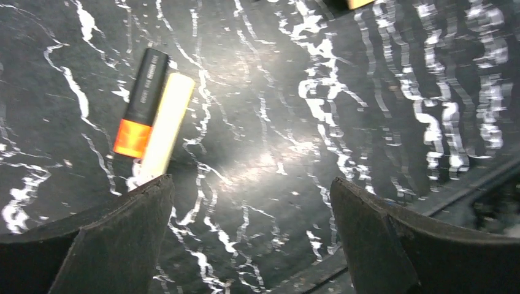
What's the distance from the claw tips to the pale yellow stick near (178, 91)? Roughly is fine.
152 millimeters
Would a 37 millimeters advance of the TCP along its approach vector fall short of the orange-banded black marker near (134, 131)?
yep
Is the orange-banded black marker near (134, 131) leftward or rightward of the gripper?
left
